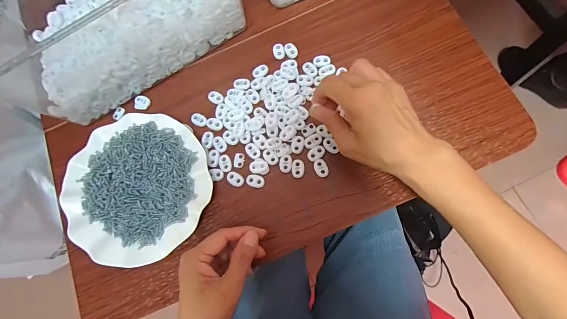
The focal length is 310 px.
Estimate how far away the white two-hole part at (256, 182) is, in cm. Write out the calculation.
Edges: (246, 181), (264, 181)
True size: about 2.3 cm
Apparent size = 264 - 246 = 18 px
Depth = focal length * true size / apparent size = 310 * 2.3 / 18 = 39.6 cm
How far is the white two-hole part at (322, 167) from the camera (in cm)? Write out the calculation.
Edges: (316, 159), (325, 177)
True size: about 2.4 cm
Apparent size = sqrt((325 - 316)^2 + (177 - 159)^2) = 20 px
Depth = focal length * true size / apparent size = 310 * 2.4 / 20 = 37.2 cm
